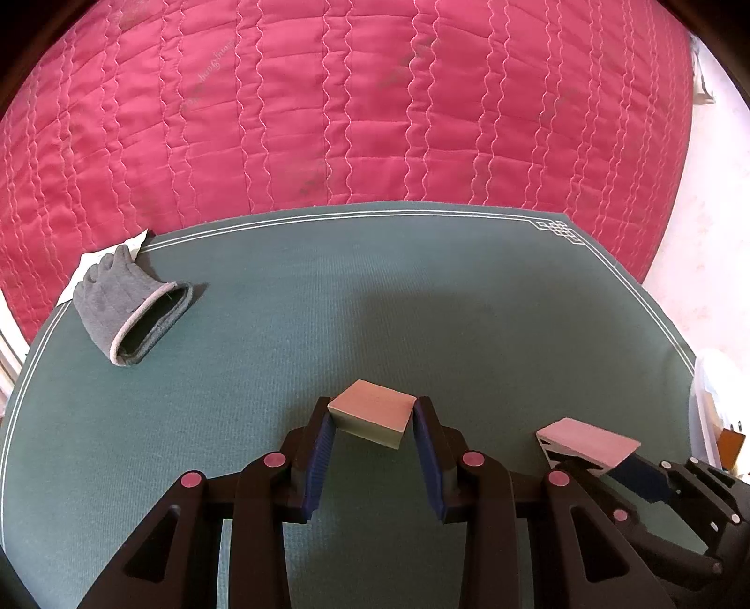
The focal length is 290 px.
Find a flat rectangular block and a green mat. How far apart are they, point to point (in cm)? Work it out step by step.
Flat rectangular block: pixel (371, 412), depth ≈ 10.5 cm
Green mat: pixel (422, 291), depth ≈ 21.8 cm
Difference across the image ≈ 7.1 cm
Depth difference = 21.8 - 10.5 = 11.3 cm
Distance = √(difference across the image² + depth difference²) = √(7.1² + 11.3²) = 13.3 cm
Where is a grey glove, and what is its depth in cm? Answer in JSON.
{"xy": [129, 305], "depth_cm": 17.2}
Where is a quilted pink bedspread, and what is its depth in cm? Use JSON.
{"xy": [352, 103], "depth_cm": 25.4}
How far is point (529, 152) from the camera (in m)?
0.318
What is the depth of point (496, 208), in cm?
36.0
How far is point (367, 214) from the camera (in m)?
0.312
